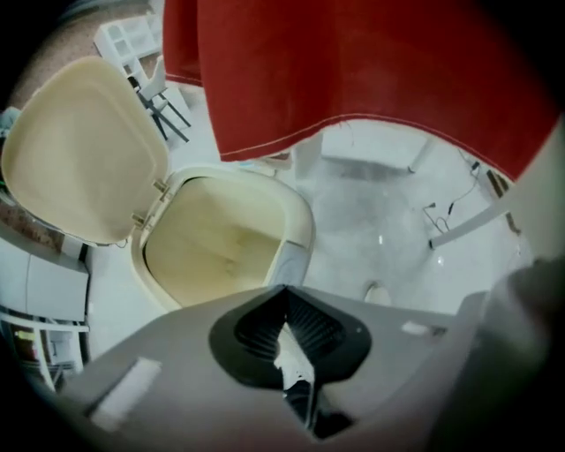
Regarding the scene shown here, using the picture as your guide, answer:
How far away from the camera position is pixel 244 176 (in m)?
0.189

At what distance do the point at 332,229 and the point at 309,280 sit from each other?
244mm

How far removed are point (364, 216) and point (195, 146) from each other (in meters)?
1.352

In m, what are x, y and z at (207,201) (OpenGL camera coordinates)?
(-0.162, 0.041, -0.256)

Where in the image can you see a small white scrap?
(289, 358)

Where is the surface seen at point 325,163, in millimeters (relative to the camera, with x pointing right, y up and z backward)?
(239, 333, -721)

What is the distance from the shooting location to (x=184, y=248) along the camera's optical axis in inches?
9.40

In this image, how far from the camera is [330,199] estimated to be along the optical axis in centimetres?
63.0

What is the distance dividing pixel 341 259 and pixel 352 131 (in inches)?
37.89

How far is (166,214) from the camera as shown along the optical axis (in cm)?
18.9

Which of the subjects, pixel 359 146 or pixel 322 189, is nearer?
pixel 322 189

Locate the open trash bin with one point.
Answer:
[221,237]

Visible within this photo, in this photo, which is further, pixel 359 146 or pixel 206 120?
pixel 206 120

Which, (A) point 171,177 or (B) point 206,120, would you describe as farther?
(B) point 206,120

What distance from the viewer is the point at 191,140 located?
0.995 m

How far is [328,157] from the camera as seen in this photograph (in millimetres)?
736

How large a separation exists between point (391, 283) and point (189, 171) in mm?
773

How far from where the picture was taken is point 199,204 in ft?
0.810

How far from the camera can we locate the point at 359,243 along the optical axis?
54.0 centimetres
